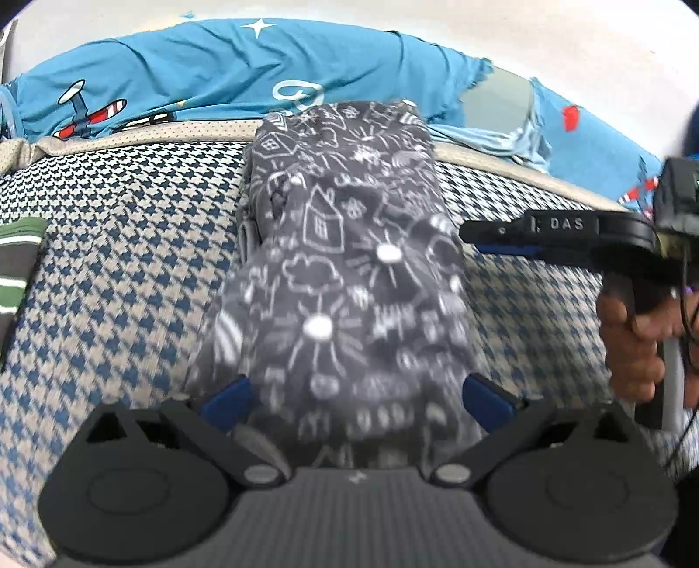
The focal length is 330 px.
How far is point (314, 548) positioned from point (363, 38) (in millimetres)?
540

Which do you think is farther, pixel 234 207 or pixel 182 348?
pixel 234 207

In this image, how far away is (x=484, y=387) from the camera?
119mm

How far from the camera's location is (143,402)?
188 mm

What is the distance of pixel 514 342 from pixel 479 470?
0.235 metres

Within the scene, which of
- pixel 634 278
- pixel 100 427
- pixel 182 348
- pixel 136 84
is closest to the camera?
pixel 100 427

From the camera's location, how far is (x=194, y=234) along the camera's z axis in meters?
0.291

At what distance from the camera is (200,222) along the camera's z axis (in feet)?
0.985

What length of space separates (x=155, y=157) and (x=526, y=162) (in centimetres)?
60.0

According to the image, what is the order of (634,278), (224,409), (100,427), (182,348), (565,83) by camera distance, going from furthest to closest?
(565,83) > (182,348) > (634,278) > (224,409) > (100,427)

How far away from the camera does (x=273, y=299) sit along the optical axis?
0.619 feet

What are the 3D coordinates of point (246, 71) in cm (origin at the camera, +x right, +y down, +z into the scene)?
(-15.4, -32.1, 35.2)

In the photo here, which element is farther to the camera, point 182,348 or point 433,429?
point 182,348

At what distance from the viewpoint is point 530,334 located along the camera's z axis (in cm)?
27.8

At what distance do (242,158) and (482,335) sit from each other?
0.354 meters

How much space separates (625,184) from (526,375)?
2.280 feet

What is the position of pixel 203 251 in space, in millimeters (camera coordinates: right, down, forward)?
(-145, -48, 282)

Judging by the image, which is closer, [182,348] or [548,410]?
[548,410]

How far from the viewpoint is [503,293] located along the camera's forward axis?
30.1 centimetres

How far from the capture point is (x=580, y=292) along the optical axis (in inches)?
13.51

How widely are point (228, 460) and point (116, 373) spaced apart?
19.8 centimetres

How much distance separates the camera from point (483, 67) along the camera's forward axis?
0.408 meters

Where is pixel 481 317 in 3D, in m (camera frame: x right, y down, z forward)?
(0.109, 0.014, 0.273)
